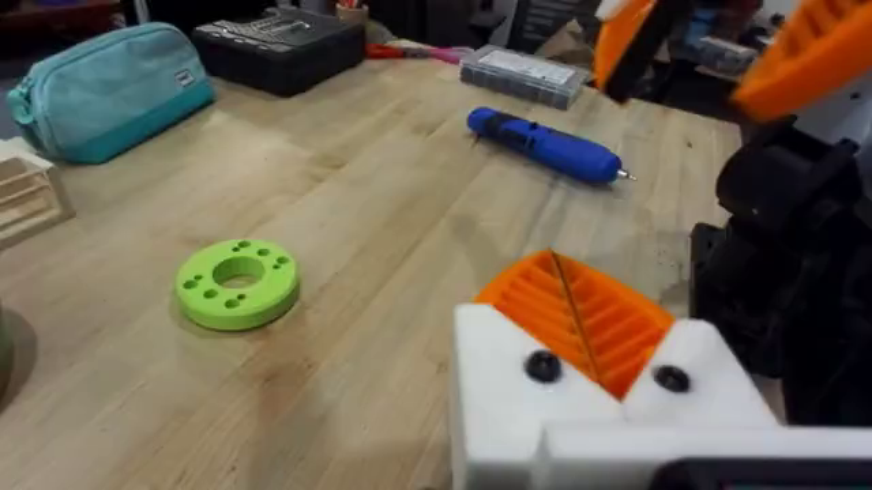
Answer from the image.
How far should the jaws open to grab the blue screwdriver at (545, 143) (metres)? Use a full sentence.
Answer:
In reality, the blue screwdriver at (545, 143) is 0.044m wide.
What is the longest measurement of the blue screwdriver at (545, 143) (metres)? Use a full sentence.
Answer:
The span of the blue screwdriver at (545, 143) along its longest direction is 0.219m.
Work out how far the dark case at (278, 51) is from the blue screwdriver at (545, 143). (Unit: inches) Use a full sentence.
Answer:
Between the dark case at (278, 51) and the blue screwdriver at (545, 143), the distance is 14.9in.
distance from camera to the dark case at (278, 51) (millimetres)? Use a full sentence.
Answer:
Along the camera's viewing axis, the dark case at (278, 51) is 671mm out.
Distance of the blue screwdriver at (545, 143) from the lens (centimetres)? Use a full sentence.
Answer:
The blue screwdriver at (545, 143) lies at roughly 60.3cm from the camera.
